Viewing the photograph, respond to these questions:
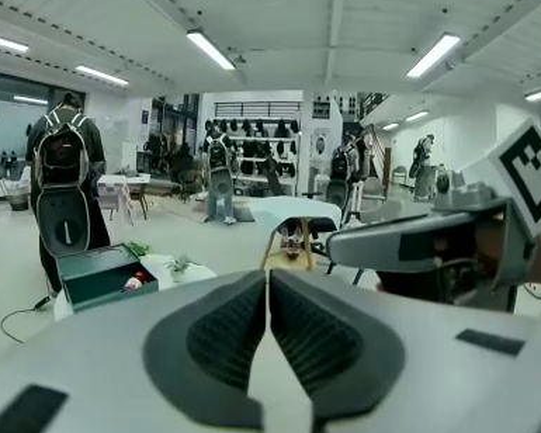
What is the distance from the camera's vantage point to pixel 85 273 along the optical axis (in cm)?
48.6

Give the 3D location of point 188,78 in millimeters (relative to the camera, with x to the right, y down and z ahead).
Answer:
(-1907, -3113, 3983)

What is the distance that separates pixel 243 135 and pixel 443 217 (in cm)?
416.7

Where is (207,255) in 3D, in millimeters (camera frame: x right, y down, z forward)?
(-659, 421, 2223)

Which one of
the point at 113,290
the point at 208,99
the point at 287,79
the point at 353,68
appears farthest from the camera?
the point at 208,99

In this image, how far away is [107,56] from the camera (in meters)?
2.518

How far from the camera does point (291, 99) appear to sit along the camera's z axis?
4247mm

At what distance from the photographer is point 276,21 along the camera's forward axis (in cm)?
197.8

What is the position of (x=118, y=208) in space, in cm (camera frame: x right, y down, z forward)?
(-135.1, -1.4, 167.0)

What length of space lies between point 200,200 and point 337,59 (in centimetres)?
343.3

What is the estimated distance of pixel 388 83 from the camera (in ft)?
11.056

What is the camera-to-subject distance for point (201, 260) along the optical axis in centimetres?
210.1

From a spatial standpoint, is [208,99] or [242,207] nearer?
[242,207]

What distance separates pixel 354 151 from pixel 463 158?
323.7 cm

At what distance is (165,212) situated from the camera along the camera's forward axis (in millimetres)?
3390

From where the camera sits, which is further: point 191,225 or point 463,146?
point 463,146

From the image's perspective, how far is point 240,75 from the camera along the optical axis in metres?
3.710

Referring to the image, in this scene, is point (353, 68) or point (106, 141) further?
point (106, 141)

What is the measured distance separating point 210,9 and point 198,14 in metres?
0.206

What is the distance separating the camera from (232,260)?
85.16 inches

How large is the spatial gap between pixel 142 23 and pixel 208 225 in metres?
3.082

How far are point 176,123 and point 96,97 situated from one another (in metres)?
2.128

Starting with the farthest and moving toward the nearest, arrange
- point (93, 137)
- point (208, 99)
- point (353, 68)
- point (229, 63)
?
point (208, 99)
point (353, 68)
point (229, 63)
point (93, 137)
